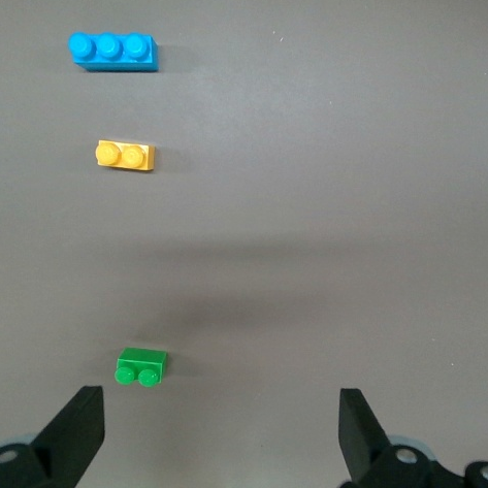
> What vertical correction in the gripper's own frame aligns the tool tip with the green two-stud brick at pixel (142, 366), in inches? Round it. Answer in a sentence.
In the tool frame, the vertical correction needed to align with the green two-stud brick at pixel (142, 366) is 6in down.
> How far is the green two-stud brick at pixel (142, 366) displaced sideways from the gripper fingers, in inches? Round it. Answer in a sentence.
Seen from the wrist camera, the green two-stud brick at pixel (142, 366) is offset from the fingertips by 5in left.
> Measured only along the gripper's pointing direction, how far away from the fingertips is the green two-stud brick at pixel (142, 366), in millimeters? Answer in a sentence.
Projected onto the approach axis, the distance from the fingertips to the green two-stud brick at pixel (142, 366) comes to 378mm.
